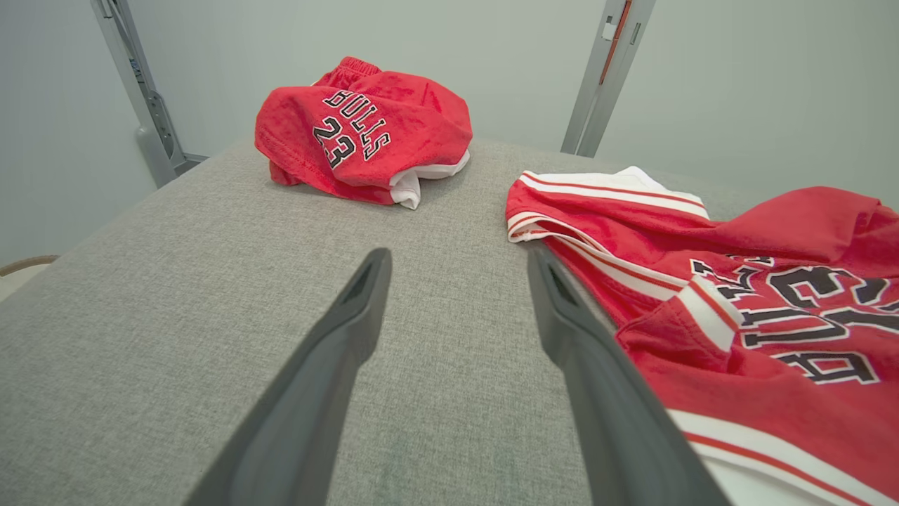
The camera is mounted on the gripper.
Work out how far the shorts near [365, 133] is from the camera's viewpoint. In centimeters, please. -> It's roughly 27 centimeters from the lens.
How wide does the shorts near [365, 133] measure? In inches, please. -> Around 5 inches, I'd say.
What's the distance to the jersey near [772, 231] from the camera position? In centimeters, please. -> Approximately 25 centimeters.
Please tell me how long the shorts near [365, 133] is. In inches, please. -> It's about 7 inches long.
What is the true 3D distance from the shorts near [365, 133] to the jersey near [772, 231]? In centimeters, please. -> About 32 centimeters apart.
